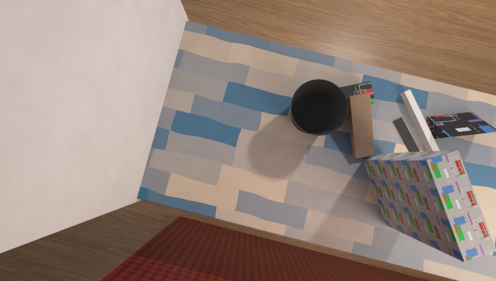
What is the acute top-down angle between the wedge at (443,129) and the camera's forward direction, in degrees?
83
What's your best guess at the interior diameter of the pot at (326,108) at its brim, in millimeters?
133
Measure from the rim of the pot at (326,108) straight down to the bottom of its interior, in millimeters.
91
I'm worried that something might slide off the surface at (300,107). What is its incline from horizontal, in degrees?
0
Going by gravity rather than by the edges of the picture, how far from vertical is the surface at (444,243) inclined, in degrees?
0
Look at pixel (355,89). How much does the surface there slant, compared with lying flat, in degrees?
0
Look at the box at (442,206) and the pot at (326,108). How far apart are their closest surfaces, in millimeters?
122
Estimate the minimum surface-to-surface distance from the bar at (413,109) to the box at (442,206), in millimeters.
111
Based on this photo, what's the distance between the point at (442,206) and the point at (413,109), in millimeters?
326
